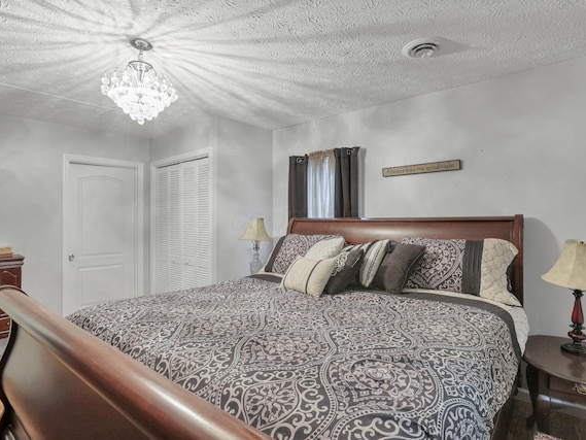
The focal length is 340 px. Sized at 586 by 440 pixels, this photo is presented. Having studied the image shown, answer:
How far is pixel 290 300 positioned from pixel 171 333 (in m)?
0.79

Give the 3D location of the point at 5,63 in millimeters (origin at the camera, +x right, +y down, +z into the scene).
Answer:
(-1977, -1077, 2324)

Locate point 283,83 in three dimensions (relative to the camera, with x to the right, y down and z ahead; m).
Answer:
(-0.07, -1.09, 2.69)

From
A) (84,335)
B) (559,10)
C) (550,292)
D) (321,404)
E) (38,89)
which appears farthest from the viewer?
(38,89)

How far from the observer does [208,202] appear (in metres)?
3.61

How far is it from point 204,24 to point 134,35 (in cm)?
46

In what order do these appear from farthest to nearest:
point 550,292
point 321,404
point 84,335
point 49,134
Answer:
point 49,134
point 550,292
point 84,335
point 321,404

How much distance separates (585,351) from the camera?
5.89 ft

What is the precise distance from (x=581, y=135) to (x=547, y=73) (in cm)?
50

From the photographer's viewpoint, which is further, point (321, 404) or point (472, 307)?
point (472, 307)

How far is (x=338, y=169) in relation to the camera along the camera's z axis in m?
3.34

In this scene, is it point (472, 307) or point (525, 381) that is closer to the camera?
point (472, 307)

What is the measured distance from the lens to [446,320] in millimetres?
1604

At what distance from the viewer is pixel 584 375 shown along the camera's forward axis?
5.20 feet

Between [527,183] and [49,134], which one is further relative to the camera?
[49,134]

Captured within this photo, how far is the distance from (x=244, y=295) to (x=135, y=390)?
56.5 inches

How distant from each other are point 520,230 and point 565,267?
0.49 meters

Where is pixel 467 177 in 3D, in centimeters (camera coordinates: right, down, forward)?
(140, -34, 268)

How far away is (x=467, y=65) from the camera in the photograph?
7.71 feet

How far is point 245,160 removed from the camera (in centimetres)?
377

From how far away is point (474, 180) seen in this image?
2.65 metres

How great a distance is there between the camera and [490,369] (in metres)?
1.29

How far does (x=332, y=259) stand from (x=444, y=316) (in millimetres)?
843
